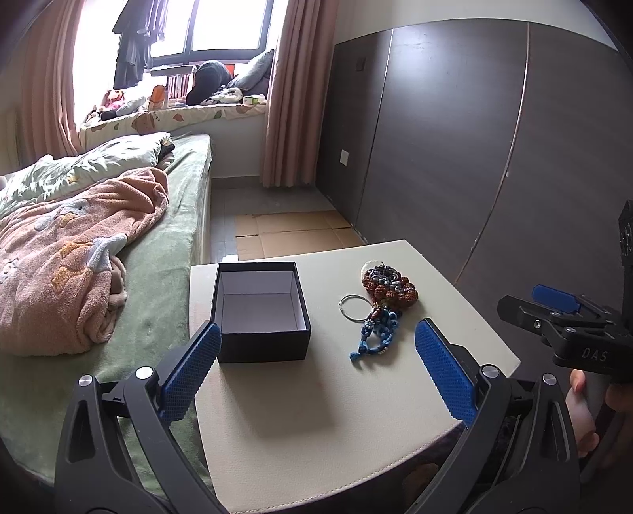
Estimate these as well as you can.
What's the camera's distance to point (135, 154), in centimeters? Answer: I'd say 61 cm.
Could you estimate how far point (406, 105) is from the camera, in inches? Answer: About 35 in from the camera.
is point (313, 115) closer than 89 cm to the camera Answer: no
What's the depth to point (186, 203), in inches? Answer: Its depth is about 23 in.
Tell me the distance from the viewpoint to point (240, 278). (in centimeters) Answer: It's about 32 cm away.
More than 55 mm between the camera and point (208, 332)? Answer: yes
